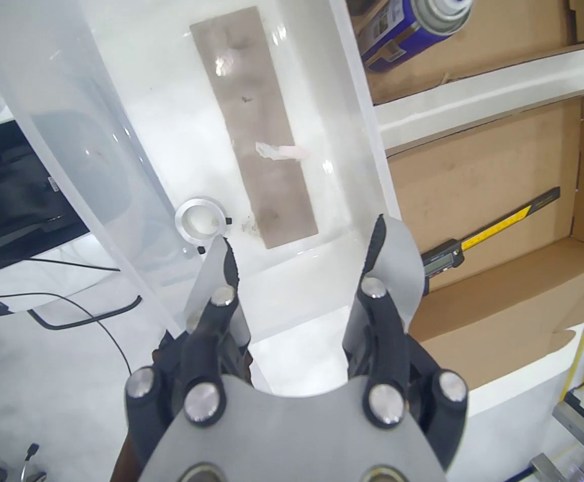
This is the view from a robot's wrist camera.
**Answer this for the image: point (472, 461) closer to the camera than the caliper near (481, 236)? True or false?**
False.

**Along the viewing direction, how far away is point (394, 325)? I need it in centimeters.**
7.6 centimeters.

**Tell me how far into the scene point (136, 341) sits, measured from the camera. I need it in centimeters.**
111.4 centimeters.

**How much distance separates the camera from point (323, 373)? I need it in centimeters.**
36.2 centimeters.

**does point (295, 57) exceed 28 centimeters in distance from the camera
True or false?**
False.

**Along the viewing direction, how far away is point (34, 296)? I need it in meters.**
0.640 meters.

